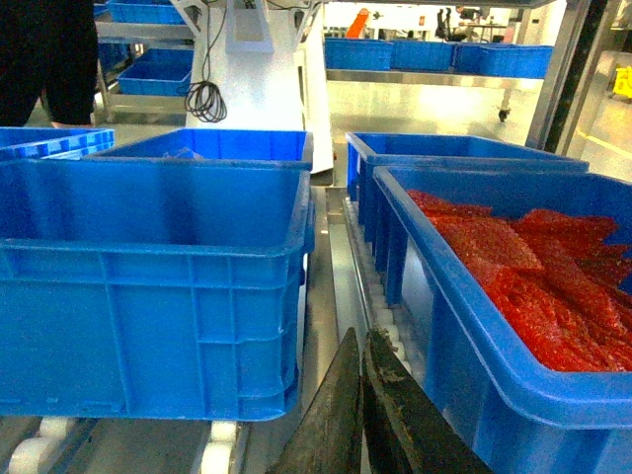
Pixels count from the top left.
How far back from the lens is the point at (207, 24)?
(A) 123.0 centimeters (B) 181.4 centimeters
(A)

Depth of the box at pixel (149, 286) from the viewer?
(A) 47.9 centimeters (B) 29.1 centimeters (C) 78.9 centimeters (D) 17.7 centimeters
(B)

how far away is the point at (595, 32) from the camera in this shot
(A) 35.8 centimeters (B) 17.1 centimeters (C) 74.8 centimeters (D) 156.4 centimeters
(C)

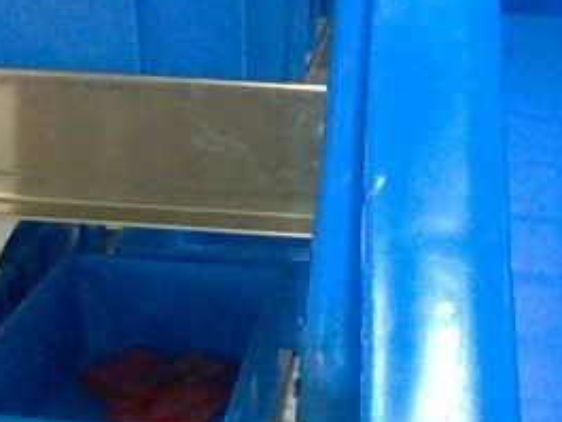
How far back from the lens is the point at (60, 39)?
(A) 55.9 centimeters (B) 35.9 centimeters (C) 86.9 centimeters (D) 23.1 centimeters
(A)

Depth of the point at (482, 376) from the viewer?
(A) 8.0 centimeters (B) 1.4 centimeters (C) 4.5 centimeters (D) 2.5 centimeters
(A)

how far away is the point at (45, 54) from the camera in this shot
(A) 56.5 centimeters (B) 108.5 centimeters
(A)

